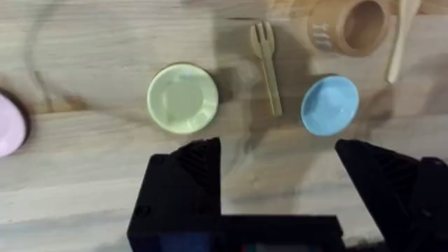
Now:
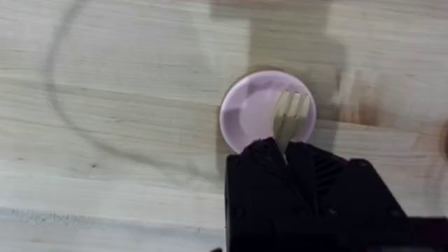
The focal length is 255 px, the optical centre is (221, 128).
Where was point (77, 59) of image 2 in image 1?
out of view
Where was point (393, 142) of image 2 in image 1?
[111, 120]
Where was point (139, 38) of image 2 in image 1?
out of view
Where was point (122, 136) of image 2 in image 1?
out of view
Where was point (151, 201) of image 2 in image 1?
out of view
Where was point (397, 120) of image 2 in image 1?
[103, 102]
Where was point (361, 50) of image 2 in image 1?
[37, 55]
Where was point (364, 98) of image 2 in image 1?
[64, 91]
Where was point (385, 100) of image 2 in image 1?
[83, 89]
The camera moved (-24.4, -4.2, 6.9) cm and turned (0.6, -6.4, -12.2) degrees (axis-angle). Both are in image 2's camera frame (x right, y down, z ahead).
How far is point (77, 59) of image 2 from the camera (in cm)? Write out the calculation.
In image 1: out of view, so can't triangulate
Depth by eye ~ 20.3 cm
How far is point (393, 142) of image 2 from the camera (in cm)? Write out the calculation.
In image 1: (111, 120)
Lens distortion: small
Corrected for the turn = (111, 120) rotated by (-0.6, 6.4, 12.2) degrees = (147, 104)
Parallax in x = 147 - 393 = -246 px
Pixels from centre = 147 - 221 = -74 px
Depth = (focal length * move right - pixels from centre * move ahead) / parallax = (255 * (-24.4) - (-74) * 6.9) / (-246) = (-6222 - (-510.6)) / (-246) = -5711.4 / (-246) = 23.2 cm
